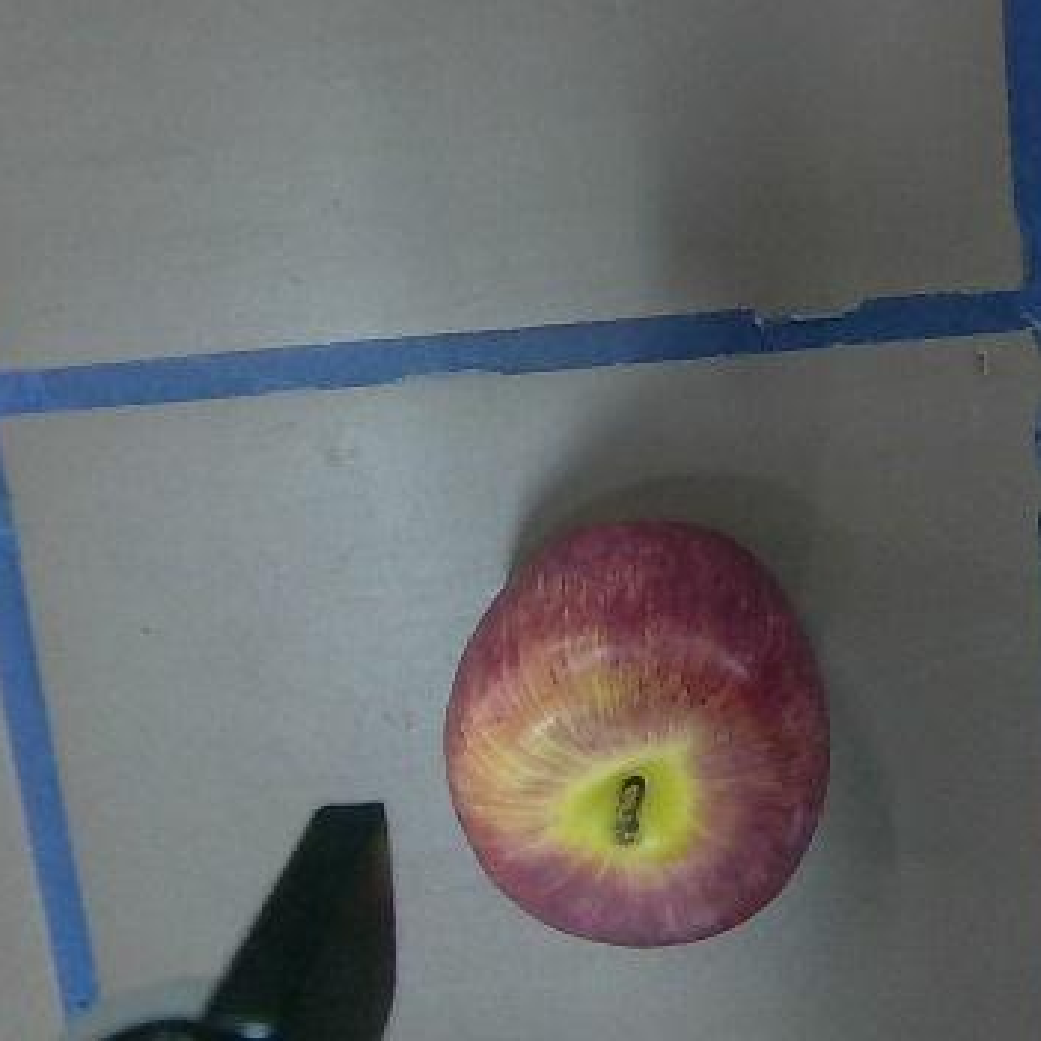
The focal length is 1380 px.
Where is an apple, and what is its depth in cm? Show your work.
Position in the image: (637, 700)
Edge pixels: (637, 521), (637, 944)
Span in the image = 944 − 521 = 423 px
Actual span ≈ 8.0 cm
Distance from the camera = focal length × actual span / span in the image = 1380 × 8.0 / 423 = 26.1 cm
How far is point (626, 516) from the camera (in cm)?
31.1
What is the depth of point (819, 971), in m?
0.334
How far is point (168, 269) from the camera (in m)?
0.301
